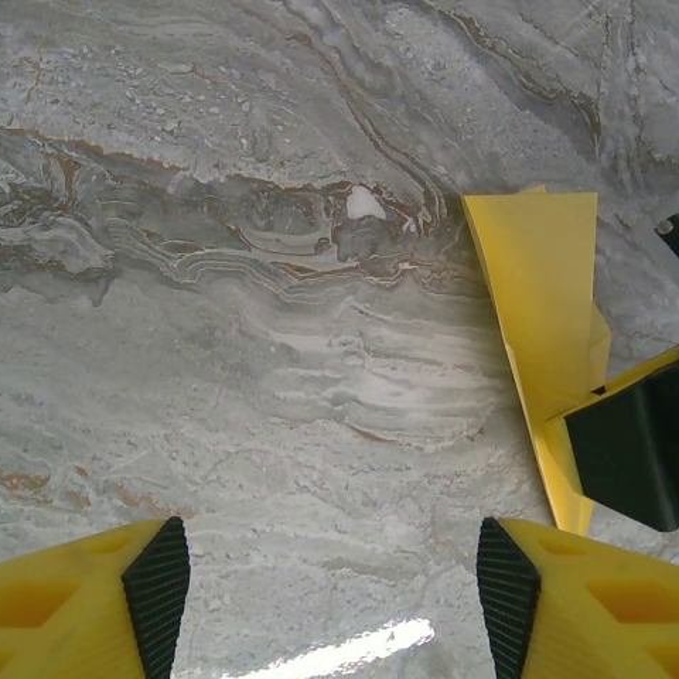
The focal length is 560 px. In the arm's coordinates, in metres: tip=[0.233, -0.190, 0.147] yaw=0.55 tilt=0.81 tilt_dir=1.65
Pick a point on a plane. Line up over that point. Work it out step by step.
Plane: pixel (538, 283)
Where the gripper would land: (182, 514)
Offset right in the picture ≈ 0.166 m
Offset up in the picture ≈ 0.110 m
Picture right, in the arm's axes = (cos(yaw), sin(yaw)) = (cos(0.55), sin(0.55)) = (0.853, 0.523)
Picture up, in the arm's axes = (-sin(yaw), cos(yaw)) = (-0.523, 0.853)
Move = offset right * picture right + offset up * picture up = 0.166 * (0.853, 0.523) + 0.110 * (-0.523, 0.853) = (0.084, 0.181) m
Target = tip + move = (0.233, -0.190) + (0.084, 0.181) = (0.317, -0.009) m
Length of the move = sqrt(0.084^2 + 0.181^2) = 0.200 m
Lined up before the move (within 0.02 m)? 0.200 >= 0.02, so no
